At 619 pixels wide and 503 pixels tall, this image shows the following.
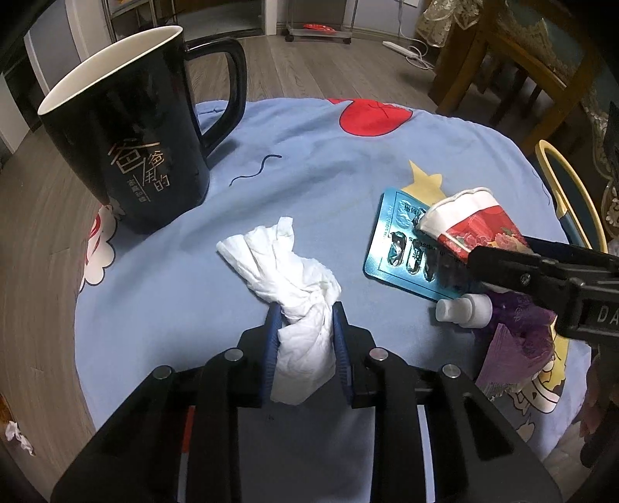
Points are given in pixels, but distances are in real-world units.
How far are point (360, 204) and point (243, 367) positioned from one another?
12.4 centimetres

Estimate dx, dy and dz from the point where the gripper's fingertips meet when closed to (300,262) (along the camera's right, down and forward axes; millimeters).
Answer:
(-3, -29, 1)

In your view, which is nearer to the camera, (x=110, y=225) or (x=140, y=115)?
(x=140, y=115)

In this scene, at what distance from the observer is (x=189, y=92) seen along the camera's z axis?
9.2cm

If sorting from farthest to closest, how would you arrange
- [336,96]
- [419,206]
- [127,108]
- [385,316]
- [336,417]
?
[336,96], [419,206], [385,316], [336,417], [127,108]

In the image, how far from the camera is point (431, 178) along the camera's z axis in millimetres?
167

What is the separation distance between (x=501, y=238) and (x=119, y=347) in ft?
0.830

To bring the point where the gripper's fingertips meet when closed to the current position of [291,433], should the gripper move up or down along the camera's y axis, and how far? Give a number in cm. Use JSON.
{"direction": "down", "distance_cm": 5.9}

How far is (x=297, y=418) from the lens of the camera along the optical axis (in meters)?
0.102

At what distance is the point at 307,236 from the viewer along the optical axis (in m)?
0.144

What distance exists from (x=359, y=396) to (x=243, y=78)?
0.555 feet

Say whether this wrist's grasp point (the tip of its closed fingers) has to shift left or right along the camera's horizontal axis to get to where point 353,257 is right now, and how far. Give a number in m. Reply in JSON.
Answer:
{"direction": "right", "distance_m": 0.028}

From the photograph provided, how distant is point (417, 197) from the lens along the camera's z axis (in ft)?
0.528

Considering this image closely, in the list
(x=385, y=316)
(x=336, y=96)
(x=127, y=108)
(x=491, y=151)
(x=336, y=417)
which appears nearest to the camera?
(x=127, y=108)

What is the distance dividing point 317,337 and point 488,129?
1.152 feet

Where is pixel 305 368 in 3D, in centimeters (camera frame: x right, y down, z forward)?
(-0.1, 5.6, 10.6)

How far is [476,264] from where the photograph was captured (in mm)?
103

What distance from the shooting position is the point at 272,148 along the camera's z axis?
0.162m

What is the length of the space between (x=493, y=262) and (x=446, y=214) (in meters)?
0.043

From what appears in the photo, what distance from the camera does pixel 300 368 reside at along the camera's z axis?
10.6cm

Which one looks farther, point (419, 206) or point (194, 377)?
point (419, 206)

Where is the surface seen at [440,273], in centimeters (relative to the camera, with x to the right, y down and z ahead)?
(8.8, 1.3, 13.9)

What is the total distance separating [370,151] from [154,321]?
192 mm

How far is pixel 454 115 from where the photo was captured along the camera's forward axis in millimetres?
656

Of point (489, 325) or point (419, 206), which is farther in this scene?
point (419, 206)

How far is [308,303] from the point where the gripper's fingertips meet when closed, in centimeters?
1.3

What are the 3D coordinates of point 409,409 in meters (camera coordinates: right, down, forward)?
(0.027, 0.042, 0.049)
